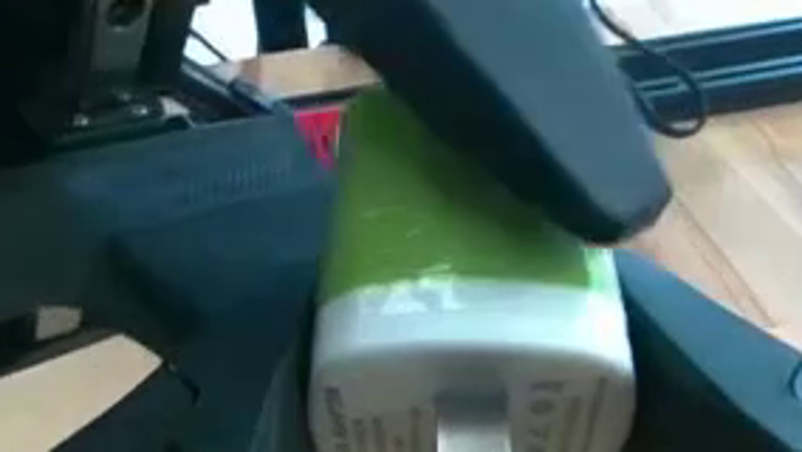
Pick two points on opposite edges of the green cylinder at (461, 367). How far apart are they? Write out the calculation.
Physical span ≈ 2.9 cm
Opposite edges: (311, 348), (636, 389)
Span in the image = sqrt((636 - 311)^2 + (389 - 348)^2) = 328 px
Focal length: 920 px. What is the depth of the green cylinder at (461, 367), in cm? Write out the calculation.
Distance = focal length * physical span / span in the image = 920 * 2.9 / 328 = 8.1 cm
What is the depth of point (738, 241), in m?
0.44
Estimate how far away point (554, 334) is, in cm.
8.1
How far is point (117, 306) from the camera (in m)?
0.13
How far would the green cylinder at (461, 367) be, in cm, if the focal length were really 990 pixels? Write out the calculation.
Distance = focal length * physical span / span in the image = 990 * 2.9 / 328 = 8.8 cm
